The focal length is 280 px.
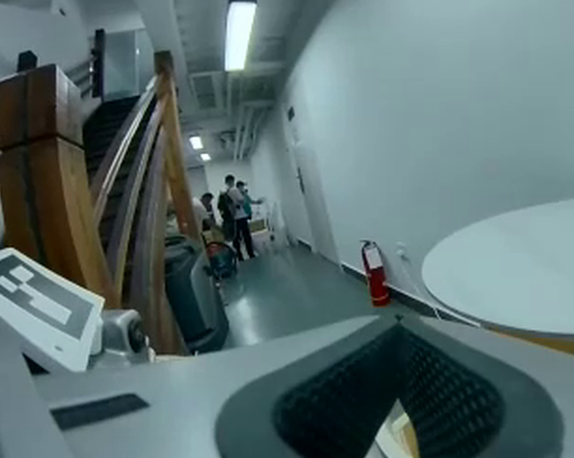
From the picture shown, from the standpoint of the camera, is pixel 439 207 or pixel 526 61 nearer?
pixel 526 61

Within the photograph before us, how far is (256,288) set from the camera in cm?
308.1

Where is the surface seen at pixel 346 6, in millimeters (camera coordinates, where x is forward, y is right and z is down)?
(1470, 260, -1396)

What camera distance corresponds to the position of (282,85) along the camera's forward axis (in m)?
3.229

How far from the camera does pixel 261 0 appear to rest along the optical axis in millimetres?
2098

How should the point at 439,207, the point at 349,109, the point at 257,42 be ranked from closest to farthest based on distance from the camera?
the point at 439,207 → the point at 349,109 → the point at 257,42

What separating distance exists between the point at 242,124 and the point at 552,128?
173.64 inches

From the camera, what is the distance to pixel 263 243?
16.702 feet

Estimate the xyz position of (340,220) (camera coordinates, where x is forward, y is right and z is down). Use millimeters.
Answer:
(2466, 451, -68)

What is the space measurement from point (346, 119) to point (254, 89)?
236.4 cm

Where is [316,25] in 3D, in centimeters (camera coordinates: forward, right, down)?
(195.9, 11.3, -159.6)

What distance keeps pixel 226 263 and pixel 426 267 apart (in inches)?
136.53

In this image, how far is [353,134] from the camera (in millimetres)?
1809

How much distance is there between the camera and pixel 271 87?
12.193 ft

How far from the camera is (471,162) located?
89.1 cm

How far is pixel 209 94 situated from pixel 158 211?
245.4 centimetres

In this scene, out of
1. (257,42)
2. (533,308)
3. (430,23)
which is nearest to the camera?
(533,308)

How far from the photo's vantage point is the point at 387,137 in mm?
1427

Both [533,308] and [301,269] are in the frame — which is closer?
[533,308]

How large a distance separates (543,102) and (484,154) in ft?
1.005

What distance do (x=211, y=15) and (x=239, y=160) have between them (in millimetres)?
3154

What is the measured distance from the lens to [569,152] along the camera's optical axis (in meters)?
0.498

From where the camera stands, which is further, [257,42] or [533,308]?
[257,42]
